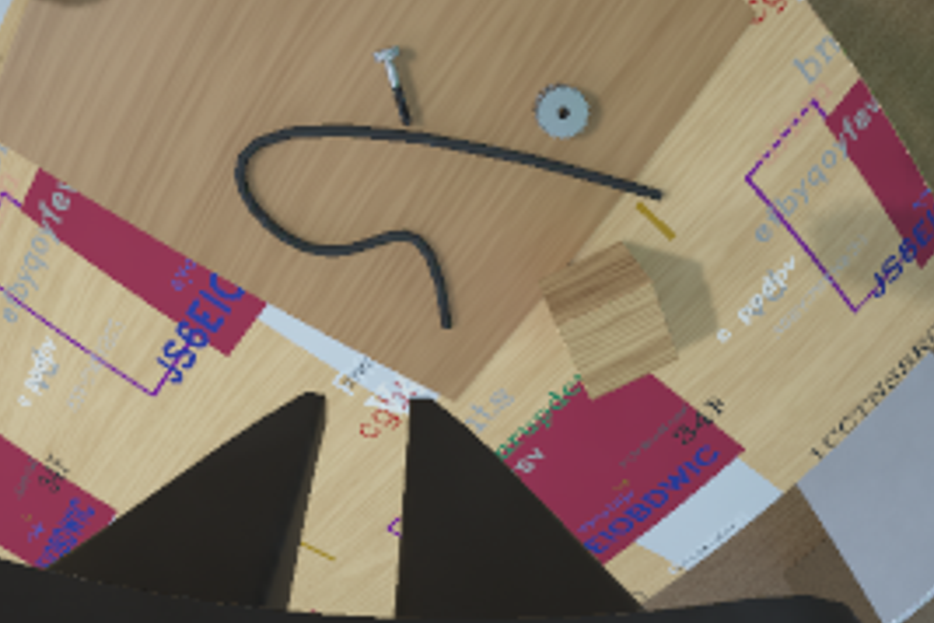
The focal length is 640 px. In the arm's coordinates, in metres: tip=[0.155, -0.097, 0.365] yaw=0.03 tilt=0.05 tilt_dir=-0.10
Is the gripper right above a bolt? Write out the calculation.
Bolt: pixel (393, 82)
Spot straight below the gripper: (394, 99)
Gap right in the image ≈ -0.001 m
Gap up in the image ≈ 0.011 m
Image right, in the arm's axes = (cos(yaw), sin(yaw)) = (cos(0.03), sin(0.03)) = (1.000, 0.030)
Image up, in the arm's axes = (-sin(yaw), cos(yaw)) = (-0.030, 1.000)
Move = gap right × image right + gap up × image up = -0.001 × (1.000, 0.030) + 0.011 × (-0.030, 1.000) = (-0.001, 0.011) m
Goal = tip + move = (0.155, -0.097) + (-0.001, 0.011) = (0.154, -0.086) m
Distance to move = √((-0.001)² + 0.011²) = 0.011 m
Lined up (within 0.02 m)? 0.011 < 0.02, so yes
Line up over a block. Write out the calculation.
Block: pixel (610, 320)
Spot straight below the gripper: (394, 99)
Gap right in the image ≈ 0.120 m
Gap up in the image ≈ -0.110 m
Image right, in the arm's axes = (cos(yaw), sin(yaw)) = (cos(0.03), sin(0.03)) = (1.000, 0.030)
Image up, in the arm's axes = (-sin(yaw), cos(yaw)) = (-0.030, 1.000)
Move = gap right × image right + gap up × image up = 0.120 × (1.000, 0.030) + (-0.110) × (-0.030, 1.000) = (0.123, -0.106) m
Goal = tip + move = (0.155, -0.097) + (0.123, -0.106) = (0.278, -0.203) m
Distance to move = √(0.123² + (-0.106)²) = 0.162 m
Already lined up (within 0.02 m)? 0.162 ≥ 0.02, so no
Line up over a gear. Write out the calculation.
Gear: pixel (564, 117)
Spot straight below the gripper: (394, 99)
Gap right in the image ≈ 0.095 m
Gap up in the image ≈ -0.007 m
Image right, in the arm's axes = (cos(yaw), sin(yaw)) = (cos(0.03), sin(0.03)) = (1.000, 0.030)
Image up, in the arm's axes = (-sin(yaw), cos(yaw)) = (-0.030, 1.000)
Move = gap right × image right + gap up × image up = 0.095 × (1.000, 0.030) + (-0.007) × (-0.030, 1.000) = (0.095, -0.004) m
Goal = tip + move = (0.155, -0.097) + (0.095, -0.004) = (0.250, -0.101) m
Distance to move = √(0.095² + (-0.004)²) = 0.095 m
Already lined up (within 0.02 m)? 0.095 ≥ 0.02, so no
